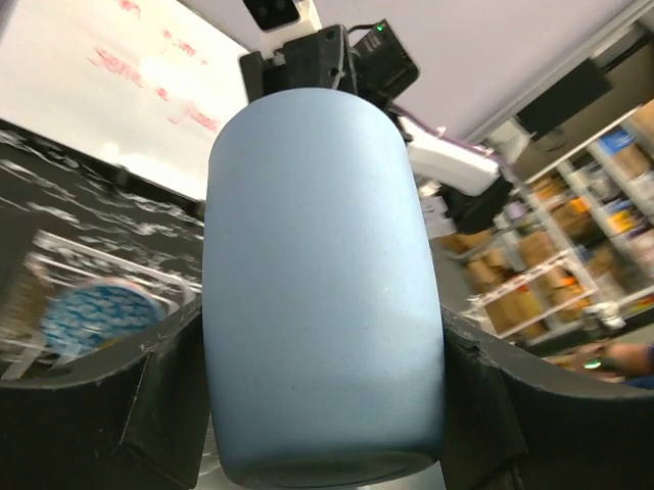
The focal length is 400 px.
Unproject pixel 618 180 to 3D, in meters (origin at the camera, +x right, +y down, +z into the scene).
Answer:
(3.181, -0.752, 4.316)

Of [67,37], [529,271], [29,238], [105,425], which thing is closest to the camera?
[105,425]

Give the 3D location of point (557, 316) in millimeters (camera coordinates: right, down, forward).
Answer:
(2326, 694, 4012)

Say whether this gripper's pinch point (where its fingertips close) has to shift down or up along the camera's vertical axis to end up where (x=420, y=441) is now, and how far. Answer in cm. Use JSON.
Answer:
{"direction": "down", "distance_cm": 2.3}

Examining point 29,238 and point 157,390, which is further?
point 29,238

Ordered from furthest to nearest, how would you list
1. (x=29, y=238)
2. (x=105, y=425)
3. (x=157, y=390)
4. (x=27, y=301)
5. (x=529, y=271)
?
1. (x=529, y=271)
2. (x=29, y=238)
3. (x=27, y=301)
4. (x=157, y=390)
5. (x=105, y=425)

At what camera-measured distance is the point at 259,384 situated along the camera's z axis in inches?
3.40

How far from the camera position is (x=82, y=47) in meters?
0.586

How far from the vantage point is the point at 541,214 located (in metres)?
4.914

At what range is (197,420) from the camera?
4.56 inches

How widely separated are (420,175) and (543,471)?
0.515m

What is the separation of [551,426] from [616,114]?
593.9cm

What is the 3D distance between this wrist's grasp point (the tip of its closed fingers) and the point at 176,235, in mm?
601

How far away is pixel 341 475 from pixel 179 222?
67.5 cm

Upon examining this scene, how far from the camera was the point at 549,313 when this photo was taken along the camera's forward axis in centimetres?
400.3

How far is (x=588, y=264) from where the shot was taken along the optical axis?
439.0 centimetres

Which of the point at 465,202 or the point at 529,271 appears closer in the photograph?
the point at 465,202

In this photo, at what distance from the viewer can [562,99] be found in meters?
1.062

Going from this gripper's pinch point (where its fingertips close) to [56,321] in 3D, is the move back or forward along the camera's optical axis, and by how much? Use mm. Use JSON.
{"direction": "forward", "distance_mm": 260}

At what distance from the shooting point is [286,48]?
0.361 m

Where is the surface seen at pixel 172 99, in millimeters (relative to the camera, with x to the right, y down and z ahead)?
(-265, -253, 670)

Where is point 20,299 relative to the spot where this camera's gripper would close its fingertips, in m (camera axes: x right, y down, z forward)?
(-0.342, 0.038, 0.291)

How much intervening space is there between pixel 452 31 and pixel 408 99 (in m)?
0.165

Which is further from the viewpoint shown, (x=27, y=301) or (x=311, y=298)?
(x=27, y=301)

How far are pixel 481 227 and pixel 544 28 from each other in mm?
486

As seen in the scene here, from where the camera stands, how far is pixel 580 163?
4.890 meters

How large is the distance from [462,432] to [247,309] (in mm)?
64
